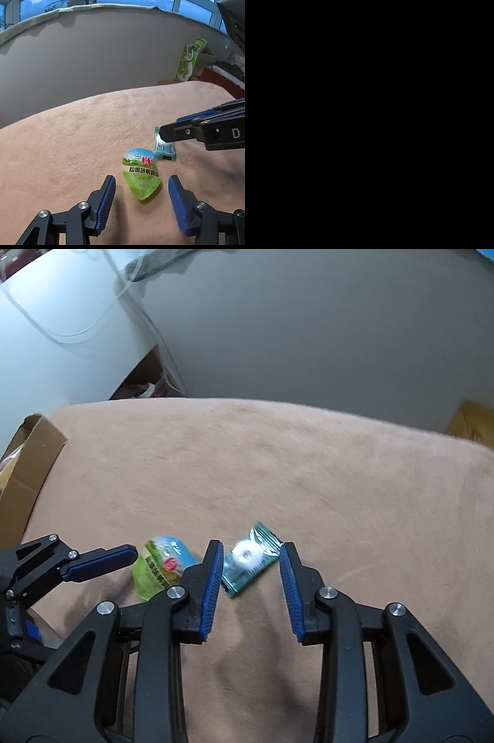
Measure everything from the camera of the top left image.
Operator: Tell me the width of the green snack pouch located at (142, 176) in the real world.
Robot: The green snack pouch located at (142, 176) is roughly 3.3 centimeters across.
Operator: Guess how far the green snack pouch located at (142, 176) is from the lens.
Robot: The z-distance from the camera to the green snack pouch located at (142, 176) is 12.2 centimeters.
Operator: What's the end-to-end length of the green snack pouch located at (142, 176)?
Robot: At full length, the green snack pouch located at (142, 176) measures close to 4.9 centimeters.
